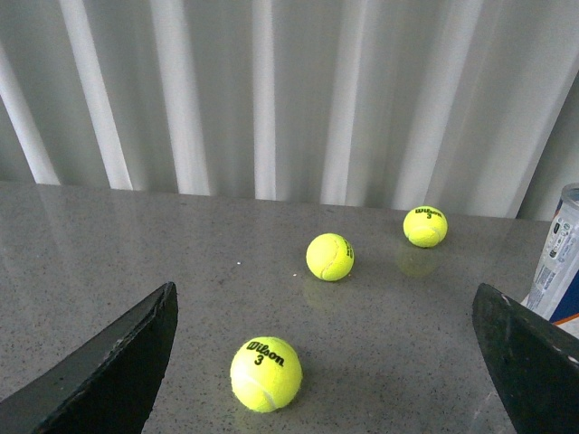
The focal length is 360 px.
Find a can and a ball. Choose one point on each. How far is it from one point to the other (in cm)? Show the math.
Can: pixel (561, 262), depth ~ 33.1 cm
Ball: pixel (264, 374), depth ~ 32.2 cm
Difference in the image plane ~ 29.1 cm
Depth difference = 33.1 - 32.2 = 0.9 cm
Straight-line distance = sqrt(difference in the image plane**2 + depth difference**2) = sqrt(29.1**2 + 0.9**2) = 29.1 cm
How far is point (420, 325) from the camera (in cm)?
45.3
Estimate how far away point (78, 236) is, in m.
0.580
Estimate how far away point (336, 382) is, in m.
0.377
